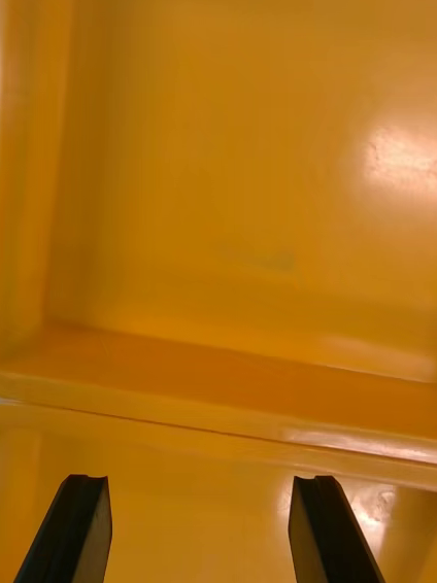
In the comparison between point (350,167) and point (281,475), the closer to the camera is point (350,167).
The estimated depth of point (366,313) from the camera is 26.6 centimeters.
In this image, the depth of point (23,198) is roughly 20.1 centimeters.
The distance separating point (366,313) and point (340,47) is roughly 15.8 centimeters.
